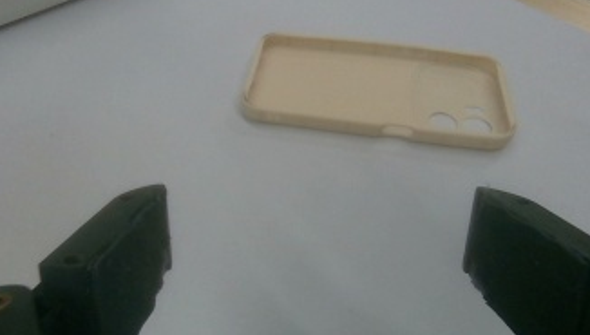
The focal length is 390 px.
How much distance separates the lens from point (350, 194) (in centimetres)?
21.5

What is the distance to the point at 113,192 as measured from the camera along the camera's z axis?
212 mm

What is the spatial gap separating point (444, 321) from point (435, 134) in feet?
0.360

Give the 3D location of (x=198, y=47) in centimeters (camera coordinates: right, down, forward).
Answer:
(-7.1, -8.8, 28.9)

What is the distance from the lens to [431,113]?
0.825ft

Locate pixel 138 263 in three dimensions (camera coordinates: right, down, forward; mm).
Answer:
(-31, 19, 77)

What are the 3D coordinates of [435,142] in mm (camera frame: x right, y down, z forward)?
(83, -15, 238)

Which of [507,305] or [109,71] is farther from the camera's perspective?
[109,71]

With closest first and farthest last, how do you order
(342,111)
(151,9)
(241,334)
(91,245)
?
1. (91,245)
2. (241,334)
3. (342,111)
4. (151,9)

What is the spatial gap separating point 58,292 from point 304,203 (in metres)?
0.155

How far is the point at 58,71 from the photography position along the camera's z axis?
270 mm

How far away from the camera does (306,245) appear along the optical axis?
0.196 m

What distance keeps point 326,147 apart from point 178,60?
0.421 feet

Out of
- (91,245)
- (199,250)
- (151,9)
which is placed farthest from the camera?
(151,9)

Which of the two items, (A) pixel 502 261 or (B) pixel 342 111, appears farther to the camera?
(B) pixel 342 111

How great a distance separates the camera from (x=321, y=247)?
0.196m

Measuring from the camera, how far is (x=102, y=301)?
64 millimetres

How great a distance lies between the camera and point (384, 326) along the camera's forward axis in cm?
17.3

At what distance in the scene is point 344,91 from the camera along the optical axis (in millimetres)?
263

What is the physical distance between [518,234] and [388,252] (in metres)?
0.116

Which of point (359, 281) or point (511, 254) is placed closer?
point (511, 254)

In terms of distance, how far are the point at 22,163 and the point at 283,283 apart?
166 mm

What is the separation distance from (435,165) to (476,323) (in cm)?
8.8
